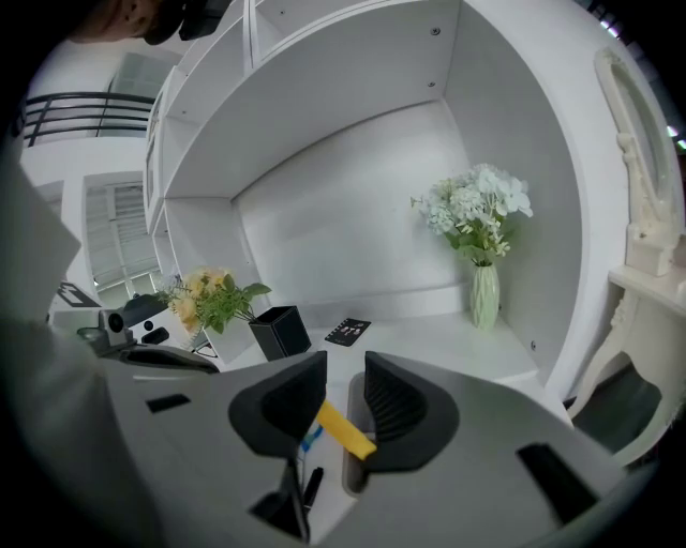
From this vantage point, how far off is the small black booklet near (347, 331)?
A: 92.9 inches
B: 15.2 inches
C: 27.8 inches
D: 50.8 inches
B
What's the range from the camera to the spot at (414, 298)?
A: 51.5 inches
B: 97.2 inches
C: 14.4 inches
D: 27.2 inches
C
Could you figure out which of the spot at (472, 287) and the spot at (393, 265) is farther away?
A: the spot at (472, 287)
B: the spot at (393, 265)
B
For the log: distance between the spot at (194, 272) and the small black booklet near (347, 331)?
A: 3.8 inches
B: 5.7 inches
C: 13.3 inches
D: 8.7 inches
C
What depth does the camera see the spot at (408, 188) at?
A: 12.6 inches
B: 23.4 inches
A
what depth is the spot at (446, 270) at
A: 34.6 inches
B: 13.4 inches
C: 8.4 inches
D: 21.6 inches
B
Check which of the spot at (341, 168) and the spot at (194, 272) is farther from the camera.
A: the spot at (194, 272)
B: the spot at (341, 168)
B
